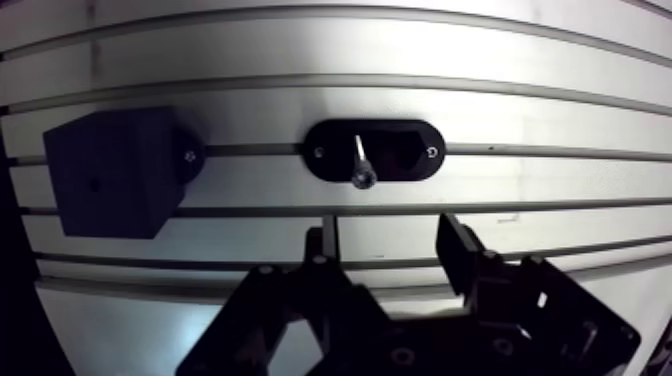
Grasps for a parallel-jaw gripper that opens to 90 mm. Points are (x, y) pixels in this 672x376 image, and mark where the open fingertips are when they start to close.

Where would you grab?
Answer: [[139, 104], [172, 227]]

